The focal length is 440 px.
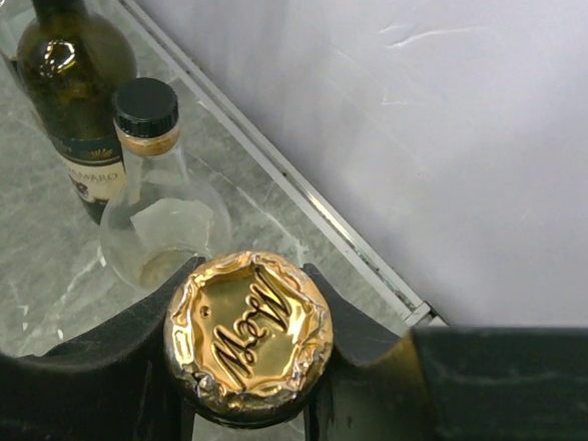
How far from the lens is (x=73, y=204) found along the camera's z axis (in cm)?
42.9

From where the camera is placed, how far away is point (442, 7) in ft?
0.98

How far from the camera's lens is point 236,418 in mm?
81

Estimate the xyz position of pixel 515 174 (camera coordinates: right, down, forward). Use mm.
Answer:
(162, -33, 326)

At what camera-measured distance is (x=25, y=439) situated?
4.5 centimetres

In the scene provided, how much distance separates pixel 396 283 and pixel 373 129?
0.540 ft

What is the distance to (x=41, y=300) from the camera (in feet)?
1.24

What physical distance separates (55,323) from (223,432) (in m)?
0.17

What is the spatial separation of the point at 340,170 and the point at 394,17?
18.3cm

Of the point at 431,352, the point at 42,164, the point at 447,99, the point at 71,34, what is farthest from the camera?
the point at 42,164

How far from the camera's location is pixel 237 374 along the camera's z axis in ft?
0.27

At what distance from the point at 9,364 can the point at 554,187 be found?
0.34 m

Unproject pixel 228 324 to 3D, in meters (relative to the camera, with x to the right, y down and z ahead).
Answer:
(-0.014, 0.021, 0.089)

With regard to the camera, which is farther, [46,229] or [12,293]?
[46,229]

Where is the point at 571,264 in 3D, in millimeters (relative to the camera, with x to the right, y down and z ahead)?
(205, 32, 331)

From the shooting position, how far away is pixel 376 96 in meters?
0.39

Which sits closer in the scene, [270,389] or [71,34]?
[270,389]

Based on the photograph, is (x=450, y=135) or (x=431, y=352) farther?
(x=450, y=135)

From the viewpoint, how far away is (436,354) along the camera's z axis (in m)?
0.04

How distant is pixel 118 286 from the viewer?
398mm

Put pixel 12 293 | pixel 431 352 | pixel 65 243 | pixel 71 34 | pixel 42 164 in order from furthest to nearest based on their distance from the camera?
pixel 42 164
pixel 65 243
pixel 12 293
pixel 71 34
pixel 431 352

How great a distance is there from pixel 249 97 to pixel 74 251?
0.910 feet

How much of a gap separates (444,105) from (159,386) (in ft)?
1.04
